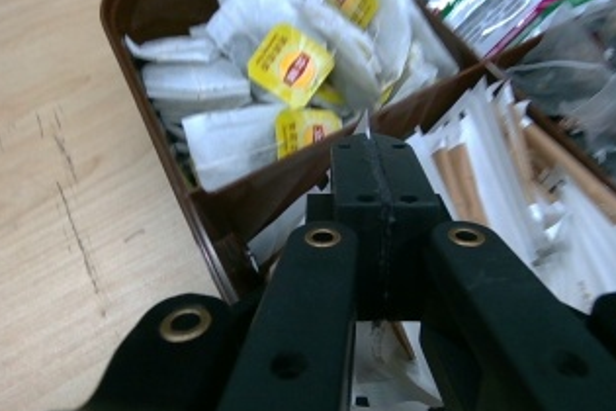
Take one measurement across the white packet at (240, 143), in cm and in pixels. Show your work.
Actual size ≈ 3.2 cm
Edge pixels: (193, 155), (274, 135)
Size in the image = √((274 - 193)² + (155 - 135)²) = 83 px
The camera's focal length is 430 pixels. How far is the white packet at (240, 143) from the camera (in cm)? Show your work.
Depth = focal length × actual size / size in the image = 430 × 3.2 / 83 = 16.6 cm
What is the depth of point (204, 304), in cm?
6.4
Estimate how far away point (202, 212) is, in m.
0.136
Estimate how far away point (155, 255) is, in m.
0.187
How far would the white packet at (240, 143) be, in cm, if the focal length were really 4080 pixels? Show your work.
Depth = focal length × actual size / size in the image = 4080 × 3.2 / 83 = 157.3 cm
